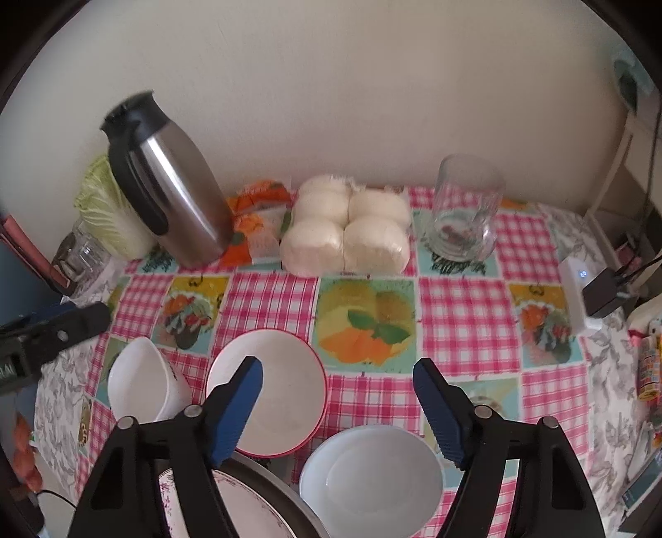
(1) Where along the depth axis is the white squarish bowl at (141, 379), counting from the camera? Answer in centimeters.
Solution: 25.1
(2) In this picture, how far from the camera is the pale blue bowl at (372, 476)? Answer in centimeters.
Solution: 17.8
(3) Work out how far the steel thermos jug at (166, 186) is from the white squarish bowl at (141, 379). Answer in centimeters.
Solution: 24.9
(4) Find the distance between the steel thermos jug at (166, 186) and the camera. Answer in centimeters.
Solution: 23.5
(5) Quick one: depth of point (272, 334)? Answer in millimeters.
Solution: 221
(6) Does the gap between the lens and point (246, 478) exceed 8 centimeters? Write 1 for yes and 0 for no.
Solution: 1
